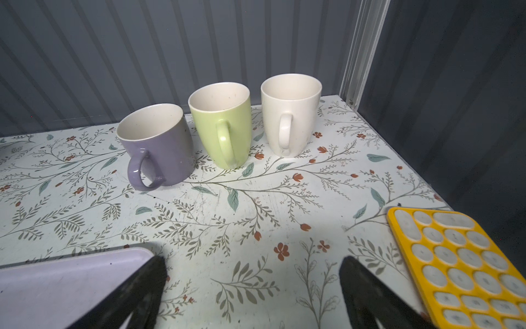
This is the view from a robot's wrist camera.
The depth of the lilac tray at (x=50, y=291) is 18.7 centimetres.
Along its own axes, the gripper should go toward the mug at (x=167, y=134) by 10.5 centimetres to the left and 1.1 centimetres up.
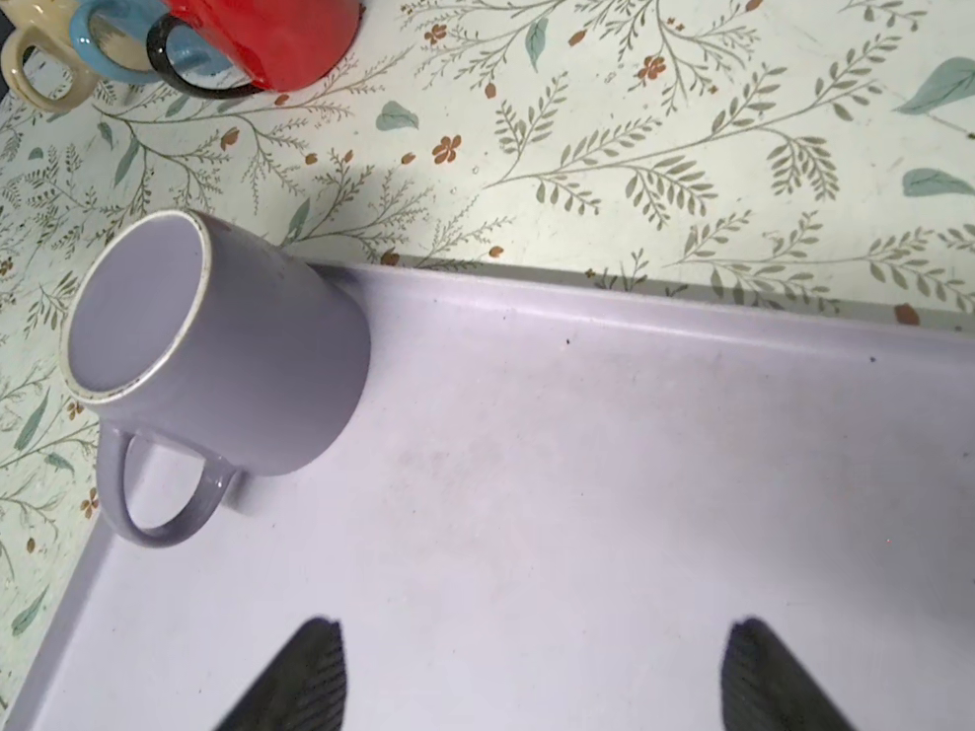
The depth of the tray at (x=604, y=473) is 23.5 centimetres.
